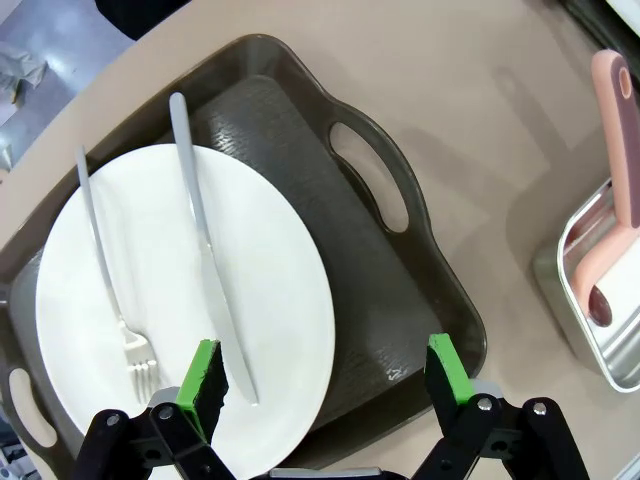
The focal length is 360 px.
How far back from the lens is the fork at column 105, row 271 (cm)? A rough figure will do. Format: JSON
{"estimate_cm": 25}

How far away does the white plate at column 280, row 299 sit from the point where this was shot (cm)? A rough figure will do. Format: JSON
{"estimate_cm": 23}

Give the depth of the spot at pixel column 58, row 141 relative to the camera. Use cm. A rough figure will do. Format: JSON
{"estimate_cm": 30}

